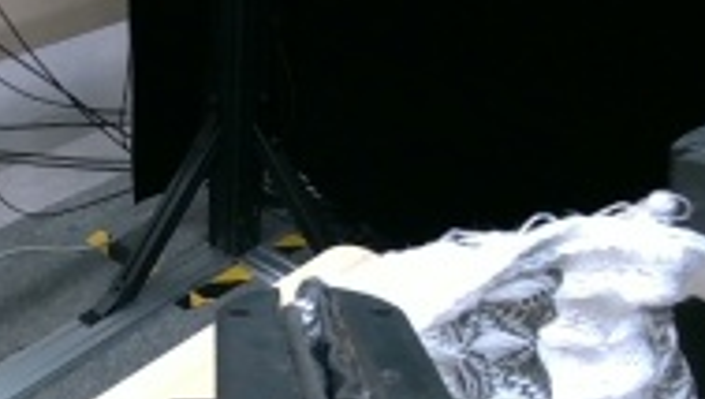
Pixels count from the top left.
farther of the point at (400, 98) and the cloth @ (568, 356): the point at (400, 98)
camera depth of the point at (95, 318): 1.4m
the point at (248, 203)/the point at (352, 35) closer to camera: the point at (352, 35)
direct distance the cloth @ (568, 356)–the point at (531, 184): 1.0m
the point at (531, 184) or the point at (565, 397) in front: the point at (565, 397)
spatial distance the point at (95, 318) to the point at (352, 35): 0.7m
